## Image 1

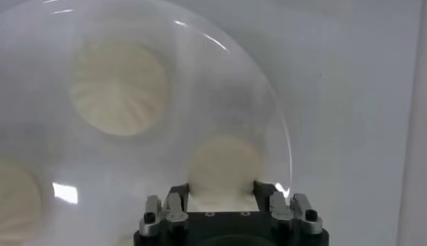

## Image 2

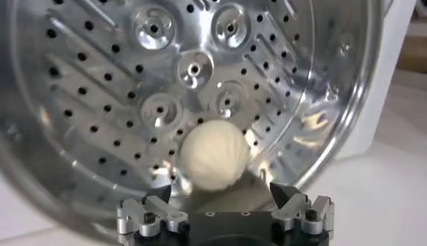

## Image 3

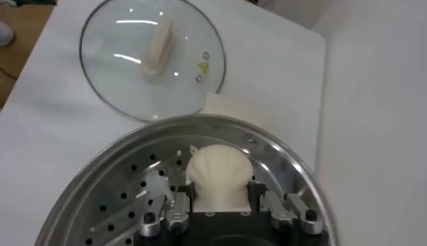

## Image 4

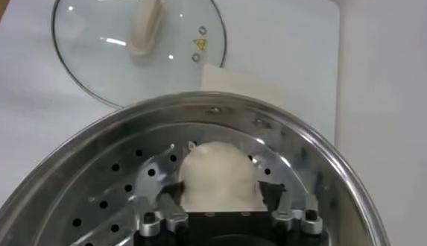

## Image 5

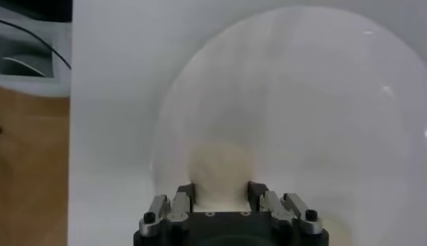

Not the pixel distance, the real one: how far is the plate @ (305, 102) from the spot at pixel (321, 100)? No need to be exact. 17 millimetres.
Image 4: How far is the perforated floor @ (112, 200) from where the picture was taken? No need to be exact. 217 millimetres.
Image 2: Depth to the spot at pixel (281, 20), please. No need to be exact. 254 millimetres.
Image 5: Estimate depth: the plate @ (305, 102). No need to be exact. 261 millimetres.
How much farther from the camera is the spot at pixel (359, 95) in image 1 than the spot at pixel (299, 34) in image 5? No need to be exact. 51 millimetres.
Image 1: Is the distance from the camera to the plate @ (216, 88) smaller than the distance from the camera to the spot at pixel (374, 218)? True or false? True.
